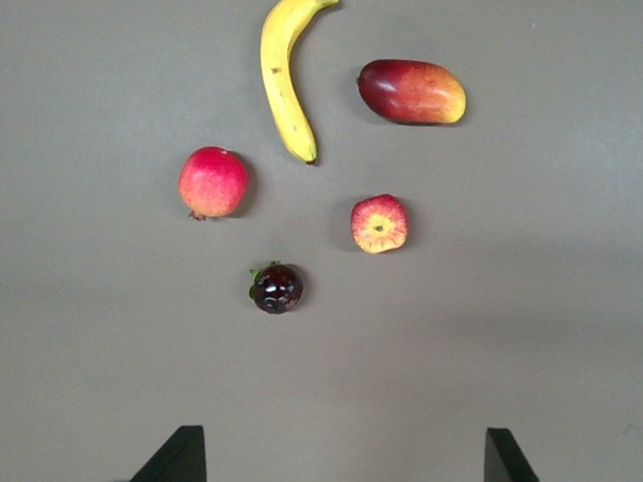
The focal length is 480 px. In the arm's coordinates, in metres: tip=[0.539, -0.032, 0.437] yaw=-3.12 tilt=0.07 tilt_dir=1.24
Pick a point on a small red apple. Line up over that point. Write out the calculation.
Small red apple: pixel (381, 222)
Where the gripper would land: (374, 268)
Error right in the image ≈ 0.009 m
Error up in the image ≈ 0.062 m
Image right, in the arm's axes = (cos(yaw), sin(yaw)) = (cos(-3.12), sin(-3.12)) = (-1.000, -0.022)
Image up, in the arm's axes = (-sin(yaw), cos(yaw)) = (0.022, -1.000)
Move = error right × image right + error up × image up = 0.009 × (-1.000, -0.022) + 0.062 × (0.022, -1.000) = (-0.008, -0.062) m
New position = tip + move = (0.539, -0.032) + (-0.008, -0.062) = (0.531, -0.094) m
Distance to move = √((-0.008)² + (-0.062)²) = 0.063 m
Lined up before the move (within 0.02 m)? 0.063 ≥ 0.02, so no
